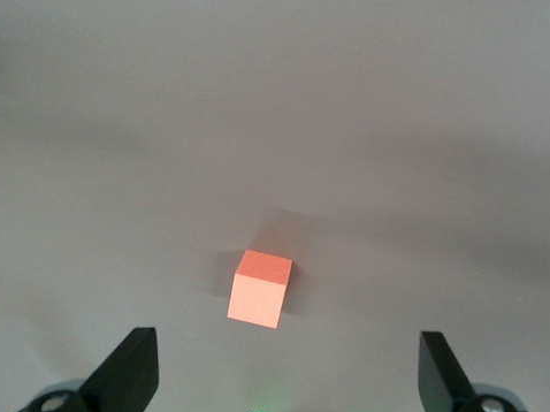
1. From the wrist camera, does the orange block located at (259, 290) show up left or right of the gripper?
Going by the photo, left.
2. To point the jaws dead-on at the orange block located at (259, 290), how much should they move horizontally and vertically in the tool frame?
To line the gripper up with the orange block located at (259, 290) in its own frame, it should move 5.8 cm to the left and 11.2 cm down.
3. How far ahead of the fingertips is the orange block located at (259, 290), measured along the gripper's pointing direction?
The orange block located at (259, 290) is 34.0 cm ahead.
